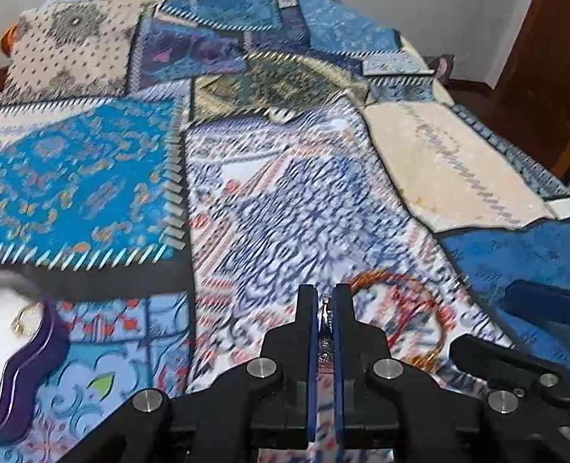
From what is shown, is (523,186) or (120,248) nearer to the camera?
(120,248)

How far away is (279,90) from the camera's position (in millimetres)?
445

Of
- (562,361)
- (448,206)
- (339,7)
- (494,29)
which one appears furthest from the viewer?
(494,29)

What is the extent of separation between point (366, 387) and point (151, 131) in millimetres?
333

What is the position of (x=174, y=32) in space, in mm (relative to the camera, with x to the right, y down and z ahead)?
(-200, -337, 551)

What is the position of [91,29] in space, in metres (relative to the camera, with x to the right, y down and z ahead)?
(-0.319, -0.308, 0.463)

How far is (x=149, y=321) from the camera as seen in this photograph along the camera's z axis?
0.210 m

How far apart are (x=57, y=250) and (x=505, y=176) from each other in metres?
0.402

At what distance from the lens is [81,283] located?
0.222m

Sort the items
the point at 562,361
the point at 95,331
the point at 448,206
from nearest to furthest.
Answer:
the point at 562,361 < the point at 95,331 < the point at 448,206

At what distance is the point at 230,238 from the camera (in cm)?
24.9

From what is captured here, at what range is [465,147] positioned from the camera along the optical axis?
35.7 cm

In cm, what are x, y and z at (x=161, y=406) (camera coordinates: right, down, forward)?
(-2.7, 3.7, 6.9)

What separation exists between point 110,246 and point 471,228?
25.7cm

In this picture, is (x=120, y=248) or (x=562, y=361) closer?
(x=562, y=361)

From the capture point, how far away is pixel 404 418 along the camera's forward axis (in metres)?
0.065

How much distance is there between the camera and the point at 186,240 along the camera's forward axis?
257 millimetres

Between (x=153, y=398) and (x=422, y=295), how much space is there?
6.44 inches

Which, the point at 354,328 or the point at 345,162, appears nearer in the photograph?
the point at 354,328

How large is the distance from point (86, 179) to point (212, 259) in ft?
0.434

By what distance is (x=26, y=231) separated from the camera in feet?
0.740

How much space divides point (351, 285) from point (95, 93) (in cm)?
46.3

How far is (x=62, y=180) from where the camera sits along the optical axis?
0.267 meters
